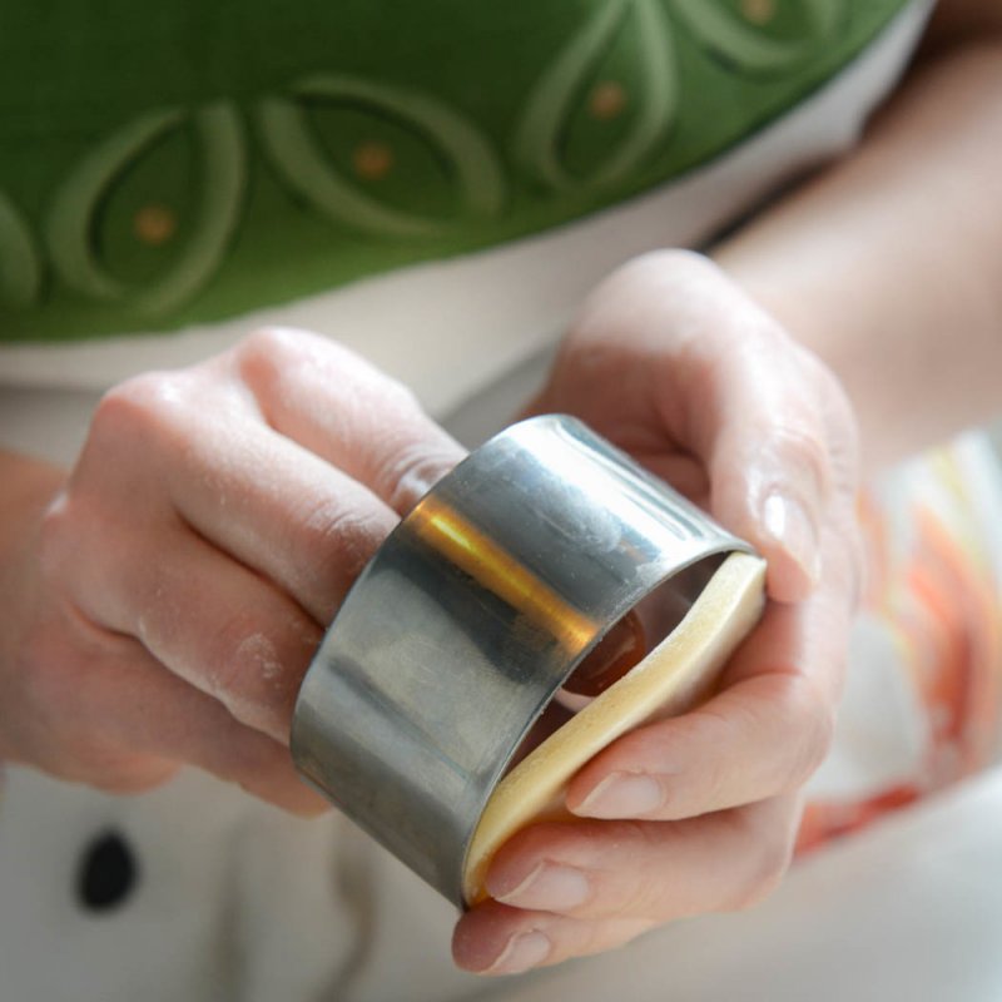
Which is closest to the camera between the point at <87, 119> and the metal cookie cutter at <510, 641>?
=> the metal cookie cutter at <510, 641>
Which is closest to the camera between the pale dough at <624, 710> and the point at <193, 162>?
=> the pale dough at <624, 710>
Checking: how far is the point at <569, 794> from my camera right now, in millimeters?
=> approx. 340 millimeters
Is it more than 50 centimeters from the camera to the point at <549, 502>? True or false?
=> false
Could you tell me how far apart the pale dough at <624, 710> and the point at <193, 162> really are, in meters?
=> approx. 0.164 meters
